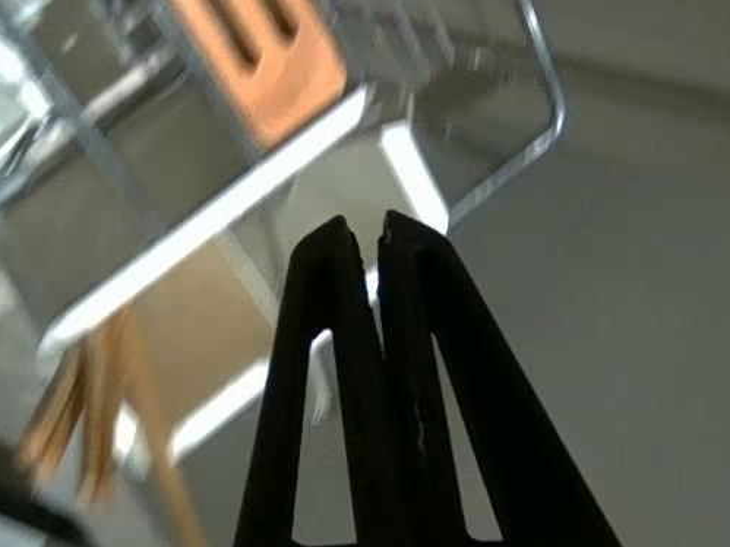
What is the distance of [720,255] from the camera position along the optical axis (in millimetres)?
424

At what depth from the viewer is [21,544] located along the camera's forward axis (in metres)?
0.722

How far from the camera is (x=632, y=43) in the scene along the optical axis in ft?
1.815

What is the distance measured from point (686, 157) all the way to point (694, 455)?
10.85 inches

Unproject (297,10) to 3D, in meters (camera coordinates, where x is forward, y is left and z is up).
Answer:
(0.358, 0.026, 0.098)

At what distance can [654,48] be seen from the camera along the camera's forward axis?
54.1 cm

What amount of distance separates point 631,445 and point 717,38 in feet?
0.786

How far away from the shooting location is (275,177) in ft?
1.214

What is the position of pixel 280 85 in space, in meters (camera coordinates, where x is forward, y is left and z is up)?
(0.366, 0.033, 0.072)

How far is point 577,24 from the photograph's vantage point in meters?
0.579

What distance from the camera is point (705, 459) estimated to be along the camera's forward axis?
35.0cm

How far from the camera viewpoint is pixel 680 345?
39.5cm

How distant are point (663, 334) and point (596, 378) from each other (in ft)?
0.109

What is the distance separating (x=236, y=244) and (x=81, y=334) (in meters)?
0.085

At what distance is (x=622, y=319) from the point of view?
1.385 ft

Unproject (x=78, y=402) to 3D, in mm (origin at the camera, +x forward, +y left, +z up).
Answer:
(314, 97, -44)

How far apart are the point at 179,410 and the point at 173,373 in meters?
0.015
